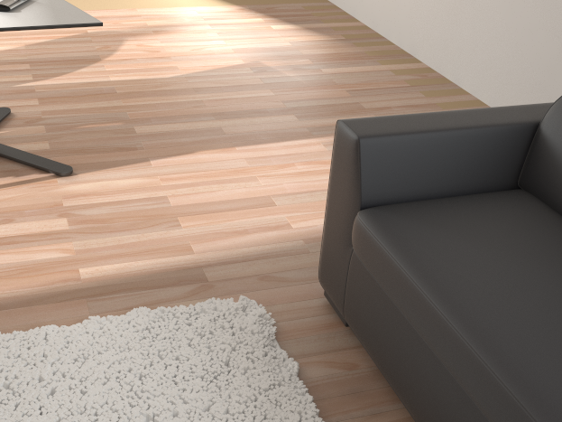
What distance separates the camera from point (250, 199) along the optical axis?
10.7 feet

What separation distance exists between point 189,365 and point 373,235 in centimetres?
64

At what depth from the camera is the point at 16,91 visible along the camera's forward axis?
4.00m

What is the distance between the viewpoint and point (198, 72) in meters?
4.46

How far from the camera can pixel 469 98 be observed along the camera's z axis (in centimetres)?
446

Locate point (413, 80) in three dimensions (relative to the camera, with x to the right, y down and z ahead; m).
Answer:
(0.77, -0.76, 4.63)

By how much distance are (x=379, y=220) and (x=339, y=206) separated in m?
0.21

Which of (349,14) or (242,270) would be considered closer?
(242,270)

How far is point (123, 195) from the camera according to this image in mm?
3195

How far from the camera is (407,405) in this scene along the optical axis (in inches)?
88.3

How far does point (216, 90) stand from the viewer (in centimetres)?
425

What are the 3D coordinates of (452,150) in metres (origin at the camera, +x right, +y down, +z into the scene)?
(0.52, -0.18, 2.44)

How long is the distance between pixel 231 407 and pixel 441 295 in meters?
0.65

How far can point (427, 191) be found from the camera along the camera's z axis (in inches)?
95.9

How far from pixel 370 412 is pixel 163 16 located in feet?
12.2

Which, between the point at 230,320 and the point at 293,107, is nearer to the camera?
the point at 230,320

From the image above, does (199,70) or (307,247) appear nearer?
(307,247)

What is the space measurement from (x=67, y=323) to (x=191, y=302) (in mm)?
405

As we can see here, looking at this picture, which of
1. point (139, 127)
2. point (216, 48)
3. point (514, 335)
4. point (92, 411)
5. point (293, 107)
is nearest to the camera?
point (514, 335)

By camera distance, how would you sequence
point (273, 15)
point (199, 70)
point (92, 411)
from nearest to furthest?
point (92, 411), point (199, 70), point (273, 15)

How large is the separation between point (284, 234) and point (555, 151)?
1052 millimetres

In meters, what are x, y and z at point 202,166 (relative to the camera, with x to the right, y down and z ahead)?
(-0.34, -0.19, 3.47)

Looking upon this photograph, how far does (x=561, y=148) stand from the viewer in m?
2.42
